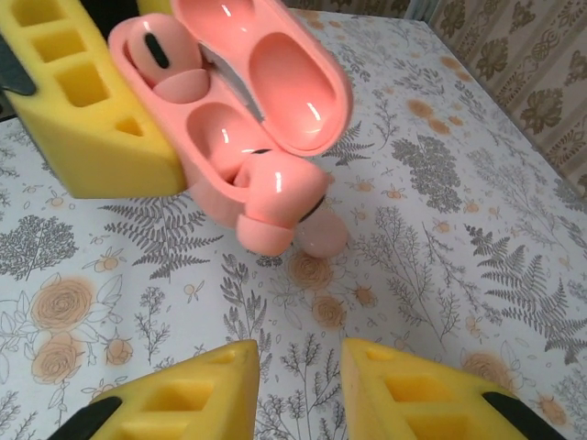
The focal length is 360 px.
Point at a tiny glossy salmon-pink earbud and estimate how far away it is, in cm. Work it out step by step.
Pixel: (163, 52)
Endpoints: (142, 76), (194, 41)
Apparent span = sqrt((194 - 142)^2 + (76 - 41)^2) = 63 px
Actual span ≈ 1.5 cm
Distance from the camera = focal length * actual span / apparent span = 360 * 1.5 / 63 = 8.6 cm
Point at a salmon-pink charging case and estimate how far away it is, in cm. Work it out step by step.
Pixel: (245, 93)
Endpoints: (176, 152), (334, 60)
Apparent span = sqrt((334 - 176)^2 + (152 - 60)^2) = 183 px
Actual span ≈ 4.1 cm
Distance from the camera = focal length * actual span / apparent span = 360 * 4.1 / 183 = 8.1 cm
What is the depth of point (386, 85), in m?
0.535
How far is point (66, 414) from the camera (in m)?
0.220
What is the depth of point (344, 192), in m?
0.386
